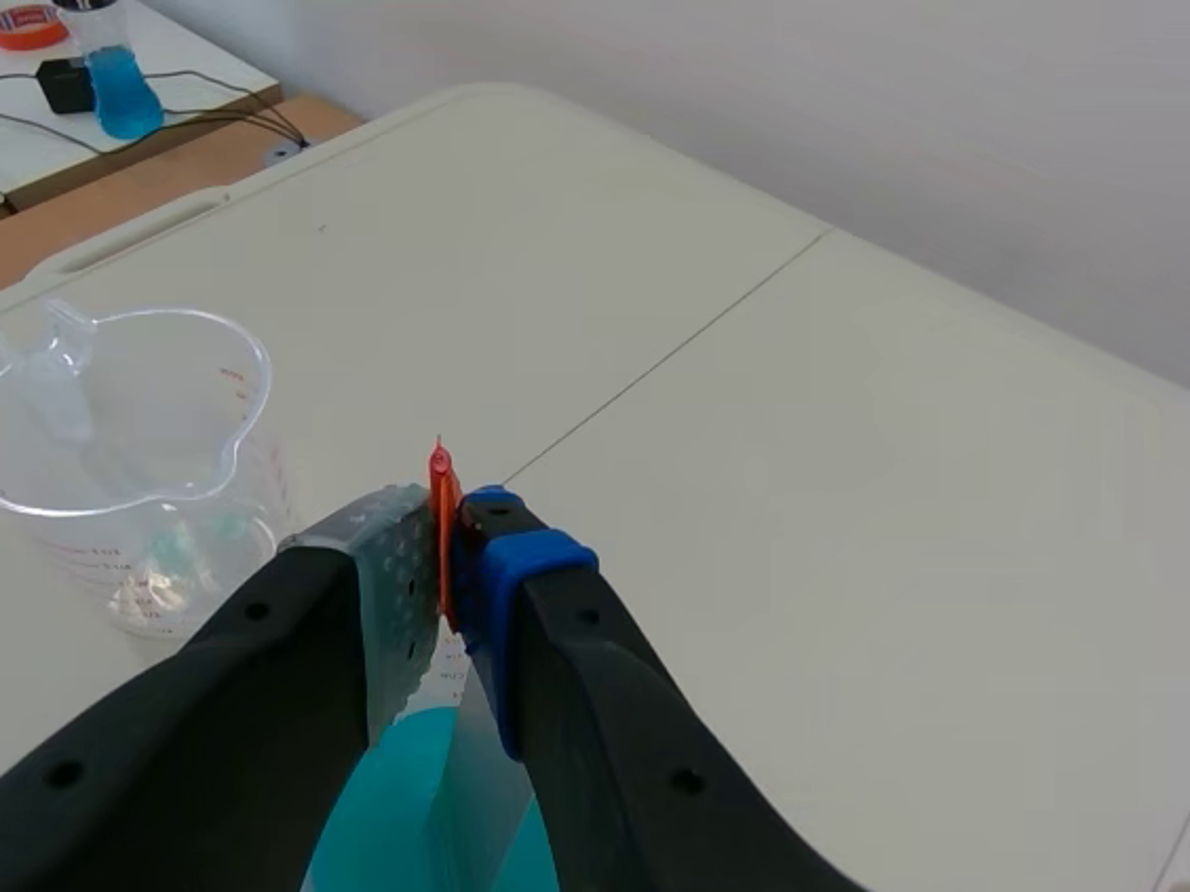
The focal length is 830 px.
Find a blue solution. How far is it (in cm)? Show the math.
Location: (127, 104)
Opposite edges: (95, 105), (145, 80)
Size in pixels = √((145 - 95)² + (105 - 80)²) = 56 px
Physical size ≈ 6.0 cm
Depth = focal length × physical size / size in pixels = 830 × 6.0 / 56 = 88.9 cm
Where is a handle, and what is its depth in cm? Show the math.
Location: (203, 201)
Opposite edges: (31, 278), (226, 192)
Size in pixels = √((226 - 31)² + (278 - 192)²) = 213 px
Physical size ≈ 11.9 cm
Depth = focal length × physical size / size in pixels = 830 × 11.9 / 213 = 46.4 cm
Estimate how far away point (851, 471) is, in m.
0.349
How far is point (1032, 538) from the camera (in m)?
0.328
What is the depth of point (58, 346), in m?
0.280
